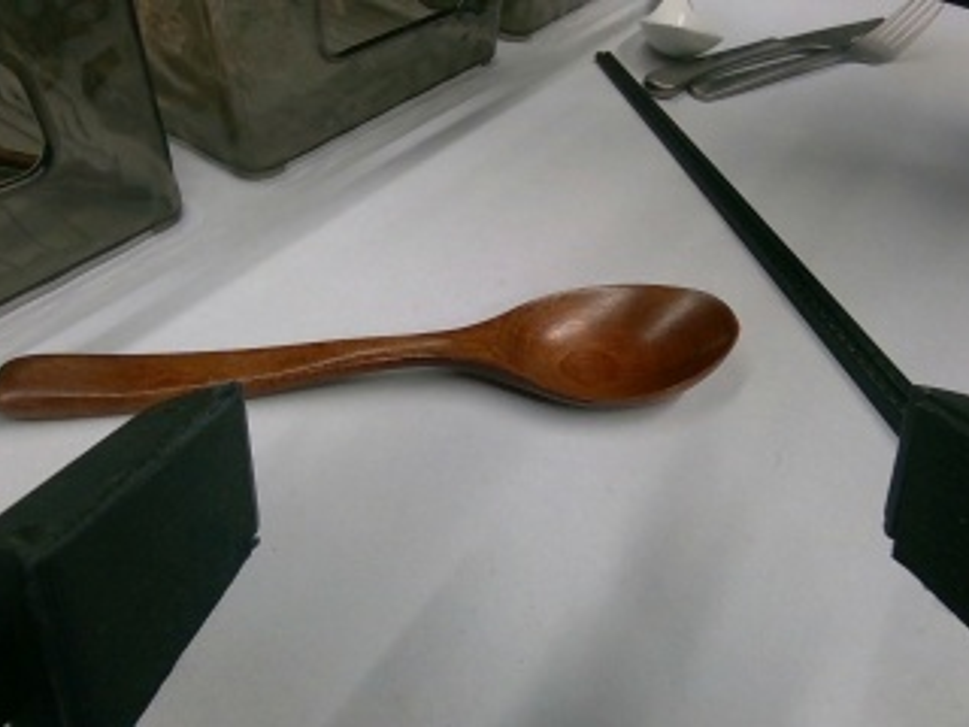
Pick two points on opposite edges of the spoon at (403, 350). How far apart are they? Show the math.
True span: about 17.9 cm
Opposite edges: (12, 359), (733, 344)
Span in pixels = sqrt((733 - 12)^2 + (359 - 344)^2) = 721 px
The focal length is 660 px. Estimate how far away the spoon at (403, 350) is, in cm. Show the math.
Depth = focal length * true span / span in pixels = 660 * 17.9 / 721 = 16.4 cm
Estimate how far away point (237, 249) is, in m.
0.20
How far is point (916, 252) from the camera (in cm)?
25.0
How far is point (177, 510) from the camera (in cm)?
6.8
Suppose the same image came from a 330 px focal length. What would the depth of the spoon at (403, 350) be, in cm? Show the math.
Depth = focal length * true span / span in pixels = 330 * 17.9 / 721 = 8.2 cm
